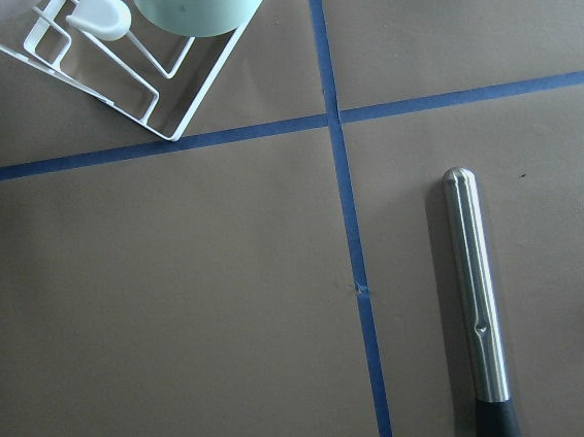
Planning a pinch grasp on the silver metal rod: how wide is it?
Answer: Just about 2.2 centimetres.
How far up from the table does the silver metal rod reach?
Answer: Its top is 2.1 centimetres up.
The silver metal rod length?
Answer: Roughly 17.3 centimetres at its longest.
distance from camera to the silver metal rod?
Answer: 35.0 centimetres.
